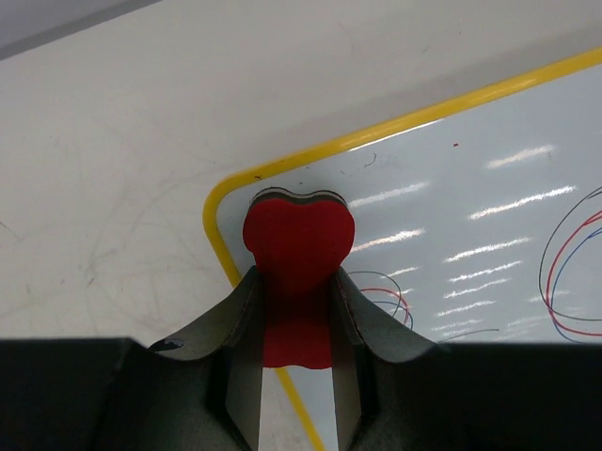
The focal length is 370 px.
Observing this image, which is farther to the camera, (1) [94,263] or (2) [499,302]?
(1) [94,263]

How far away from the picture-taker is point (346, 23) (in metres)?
0.304

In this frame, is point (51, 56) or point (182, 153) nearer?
point (182, 153)

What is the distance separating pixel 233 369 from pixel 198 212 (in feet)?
0.820

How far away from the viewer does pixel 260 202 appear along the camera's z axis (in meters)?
0.120

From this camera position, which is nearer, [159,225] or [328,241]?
[328,241]

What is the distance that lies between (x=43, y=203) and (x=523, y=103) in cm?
37.8

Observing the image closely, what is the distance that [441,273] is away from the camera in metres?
0.158

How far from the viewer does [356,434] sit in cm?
7.4

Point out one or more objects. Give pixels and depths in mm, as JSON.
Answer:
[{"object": "red eraser", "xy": [298, 246], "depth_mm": 123}, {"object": "board", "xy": [470, 168], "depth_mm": 144}]

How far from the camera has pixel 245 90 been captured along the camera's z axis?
1.026 ft

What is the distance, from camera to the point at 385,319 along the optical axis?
0.301ft

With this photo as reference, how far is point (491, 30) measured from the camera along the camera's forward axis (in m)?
0.281

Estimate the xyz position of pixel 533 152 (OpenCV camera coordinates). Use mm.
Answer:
(90, -31, 142)

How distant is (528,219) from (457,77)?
0.578ft

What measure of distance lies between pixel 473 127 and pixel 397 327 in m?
0.091

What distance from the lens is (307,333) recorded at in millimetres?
133

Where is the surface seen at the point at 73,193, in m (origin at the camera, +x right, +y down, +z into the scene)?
(-0.207, -0.035, 0.331)
